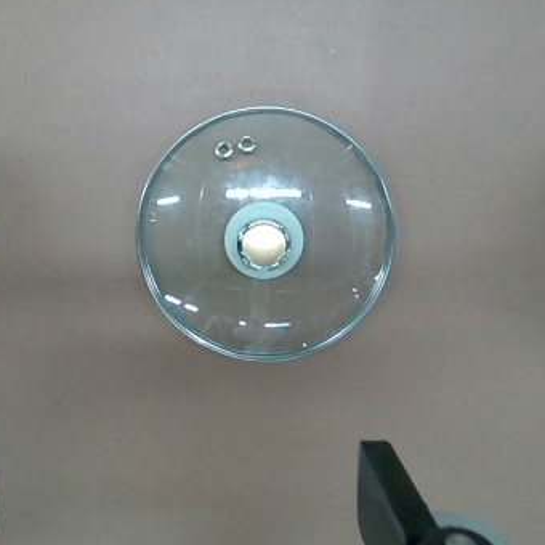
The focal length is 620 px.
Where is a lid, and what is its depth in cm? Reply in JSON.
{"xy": [266, 222], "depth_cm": 56.4}
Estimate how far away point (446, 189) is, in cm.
57.1
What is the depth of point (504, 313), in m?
0.582
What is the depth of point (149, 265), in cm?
59.3
